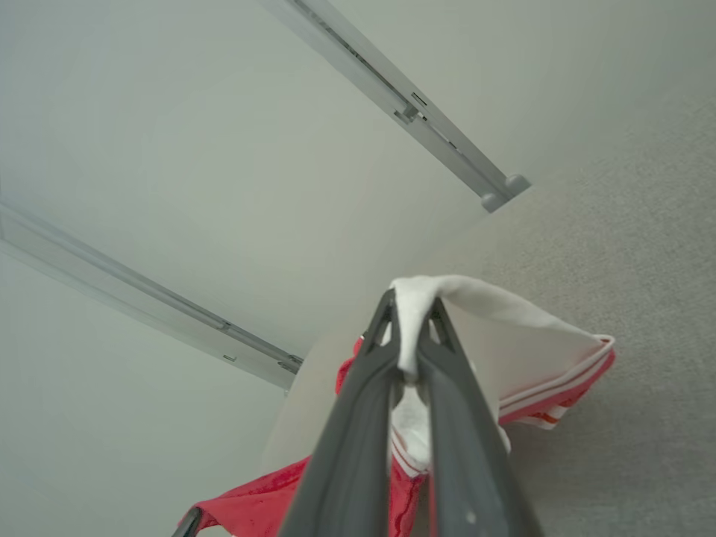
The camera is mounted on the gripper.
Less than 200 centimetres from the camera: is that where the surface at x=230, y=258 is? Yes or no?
Yes.
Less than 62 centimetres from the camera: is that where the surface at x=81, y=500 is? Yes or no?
No.
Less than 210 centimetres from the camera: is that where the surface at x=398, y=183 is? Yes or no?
Yes.
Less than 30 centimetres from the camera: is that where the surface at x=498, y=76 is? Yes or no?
No.
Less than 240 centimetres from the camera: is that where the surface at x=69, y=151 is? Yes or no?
Yes.
